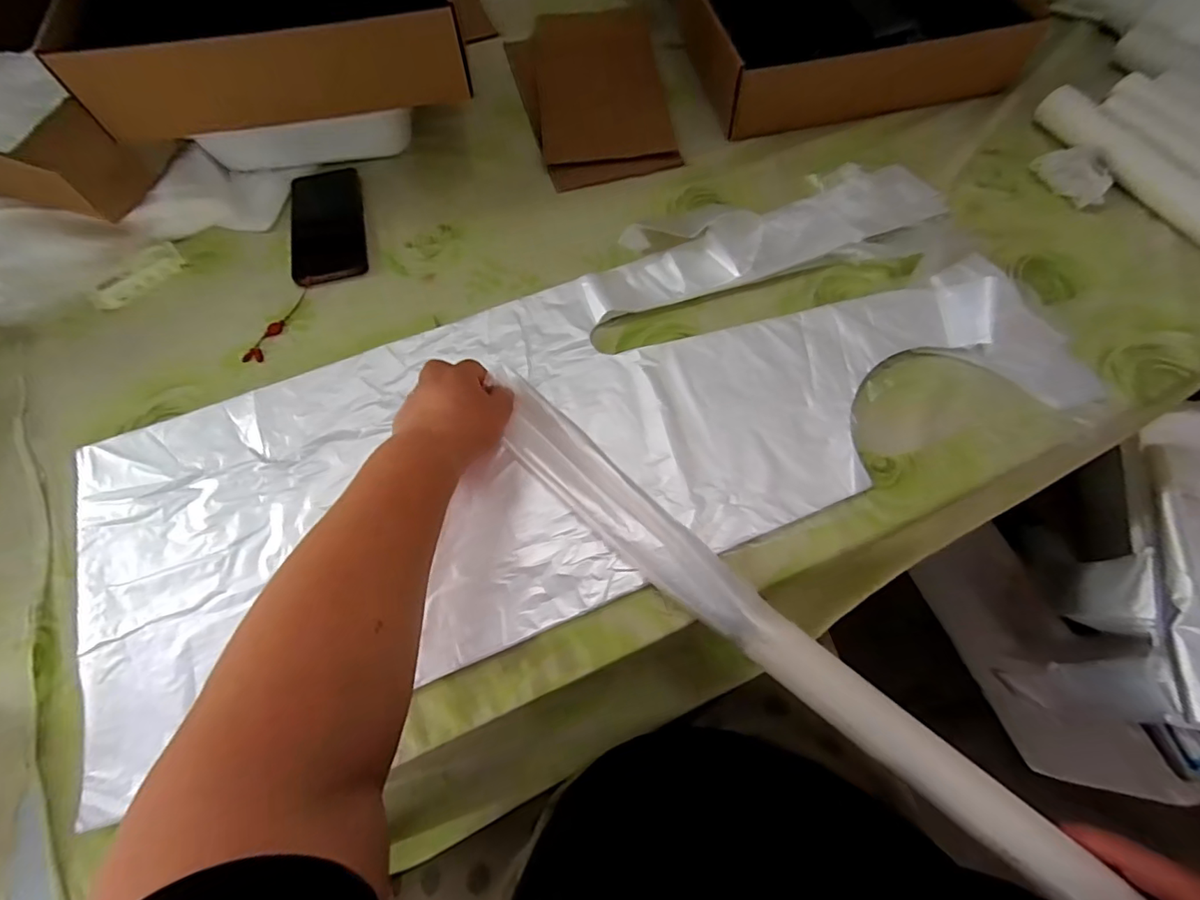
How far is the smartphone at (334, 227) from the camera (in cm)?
57.0
